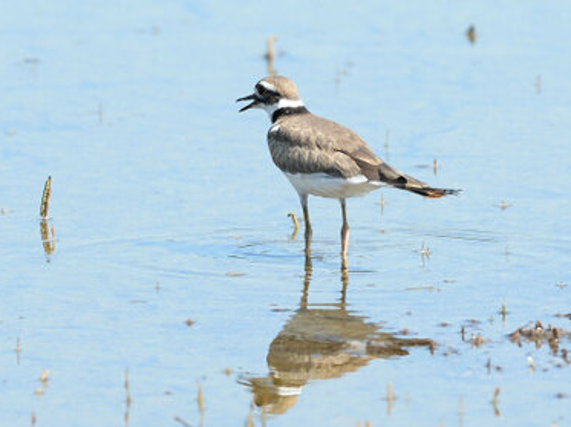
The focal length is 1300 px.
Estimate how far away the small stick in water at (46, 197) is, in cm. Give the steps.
Opposite edges: (48, 176), (43, 219)
Real span ≈ 39.8 cm
Span in pixels = √((48 − 43)² + (219 − 176)²) = 43 px
Distance = focal length × real span ÷ span in pixels = 1300 × 39.8 ÷ 43 = 1203.3 cm
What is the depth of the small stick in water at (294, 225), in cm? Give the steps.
Opposite edges: (290, 212), (294, 238)
Real span ≈ 25.0 cm
Span in pixels = √((294 − 290)² + (238 − 212)²) = 26 px
Distance = focal length × real span ÷ span in pixels = 1300 × 25.0 ÷ 26 = 1250.0 cm
